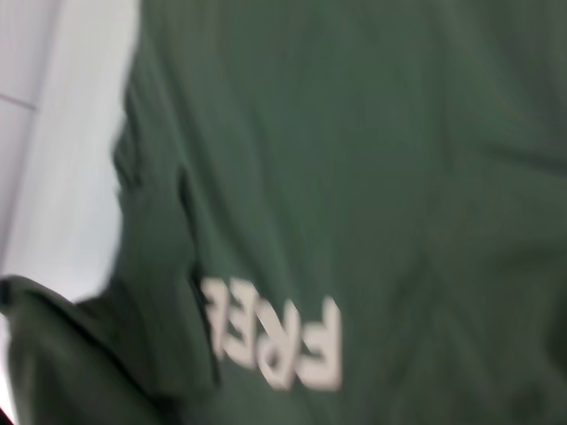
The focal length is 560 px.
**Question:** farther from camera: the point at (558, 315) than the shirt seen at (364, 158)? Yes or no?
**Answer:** No.

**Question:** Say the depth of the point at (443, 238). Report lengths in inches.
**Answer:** The camera is 11.1 inches from the point at (443, 238).

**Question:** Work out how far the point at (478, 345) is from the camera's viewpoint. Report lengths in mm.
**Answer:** It's 254 millimetres away.

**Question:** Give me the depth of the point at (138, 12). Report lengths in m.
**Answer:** 0.624 metres or so.

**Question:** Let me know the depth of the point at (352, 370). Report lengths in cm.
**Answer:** Its depth is about 31.0 centimetres.

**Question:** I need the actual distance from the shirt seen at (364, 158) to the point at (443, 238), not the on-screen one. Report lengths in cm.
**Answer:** Close to 7.6 centimetres.

